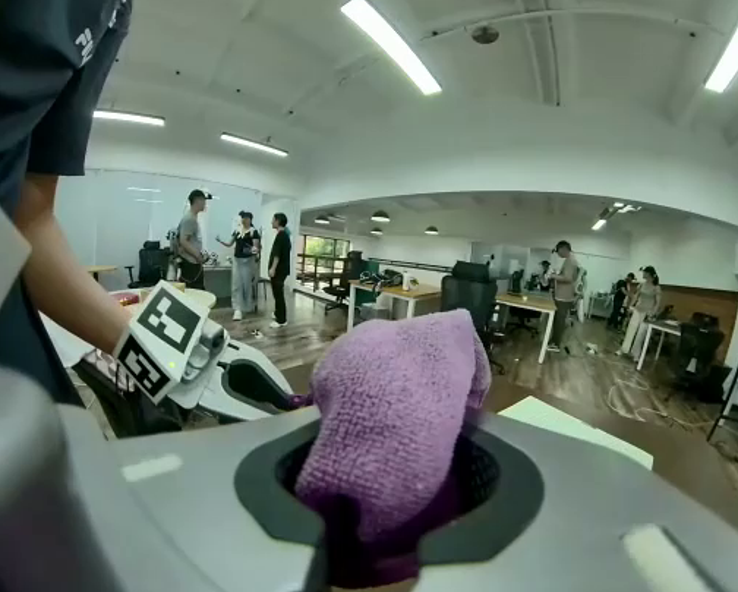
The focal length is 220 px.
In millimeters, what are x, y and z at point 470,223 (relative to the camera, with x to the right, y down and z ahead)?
(2363, -1714, 4700)

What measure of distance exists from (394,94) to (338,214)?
11.526 feet

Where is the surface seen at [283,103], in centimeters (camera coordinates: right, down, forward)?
(-160.5, -335.8, 307.8)

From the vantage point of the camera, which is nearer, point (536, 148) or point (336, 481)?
point (336, 481)

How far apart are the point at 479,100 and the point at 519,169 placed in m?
1.23

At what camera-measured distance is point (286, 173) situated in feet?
16.98

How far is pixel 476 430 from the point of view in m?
0.07

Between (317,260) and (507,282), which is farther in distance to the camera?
(317,260)

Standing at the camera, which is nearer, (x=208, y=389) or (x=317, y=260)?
(x=208, y=389)

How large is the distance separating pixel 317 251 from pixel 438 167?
3.87 meters

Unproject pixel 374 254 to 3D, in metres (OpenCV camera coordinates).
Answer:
(0.127, -1.110, 5.813)

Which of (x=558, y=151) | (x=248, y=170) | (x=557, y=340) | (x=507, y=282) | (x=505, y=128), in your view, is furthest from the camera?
(x=248, y=170)

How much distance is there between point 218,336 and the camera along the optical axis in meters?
0.21

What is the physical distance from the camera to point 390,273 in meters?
2.84

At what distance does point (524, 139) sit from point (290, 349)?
3.93 metres

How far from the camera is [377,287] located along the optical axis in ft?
8.46

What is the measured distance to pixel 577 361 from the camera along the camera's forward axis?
2248mm

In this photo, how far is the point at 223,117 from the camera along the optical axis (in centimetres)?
323.9

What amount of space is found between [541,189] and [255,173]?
567.8 centimetres

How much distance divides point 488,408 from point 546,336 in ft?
8.21

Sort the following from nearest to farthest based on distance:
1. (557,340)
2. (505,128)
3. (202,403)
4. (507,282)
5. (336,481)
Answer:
(336,481)
(202,403)
(505,128)
(557,340)
(507,282)

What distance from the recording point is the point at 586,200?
179.3cm

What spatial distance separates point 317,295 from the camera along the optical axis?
17.249 feet
